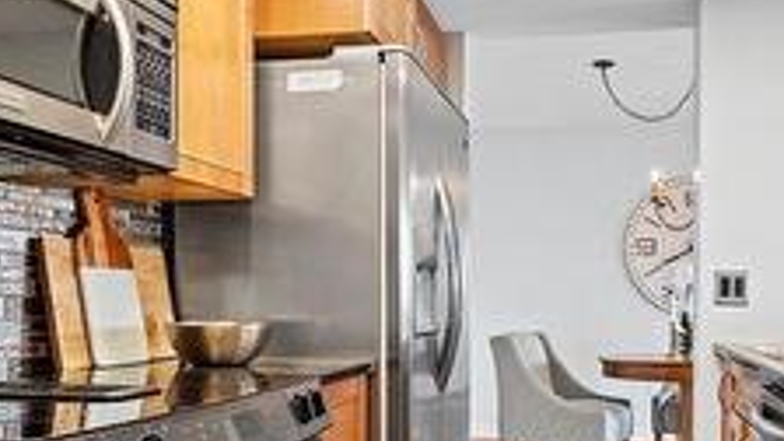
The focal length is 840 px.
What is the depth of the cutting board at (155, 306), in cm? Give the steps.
Edges: (144, 239), (168, 359)
Actual size ≈ 33.4 cm
Apparent size = √((168 − 144)² + (359 − 239)²) = 122 px
Depth = focal length × actual size / apparent size = 840 × 33.4 / 122 = 230.0 cm
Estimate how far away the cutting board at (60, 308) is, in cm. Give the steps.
Edges: (51, 234), (75, 383)
Actual size ≈ 34.6 cm
Apparent size = √((75 − 51)² + (383 − 234)²) = 151 px
Depth = focal length × actual size / apparent size = 840 × 34.6 / 151 = 192.5 cm
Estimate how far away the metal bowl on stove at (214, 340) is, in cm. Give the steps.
Edges: (172, 343), (267, 343)
Actual size ≈ 22.9 cm
Apparent size = 267 − 172 = 95 px
Depth = focal length × actual size / apparent size = 840 × 22.9 / 95 = 202.5 cm
